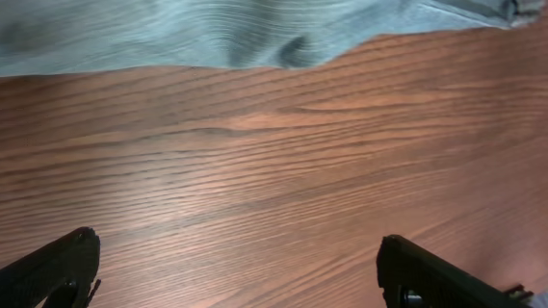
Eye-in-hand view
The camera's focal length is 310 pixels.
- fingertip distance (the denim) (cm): 15
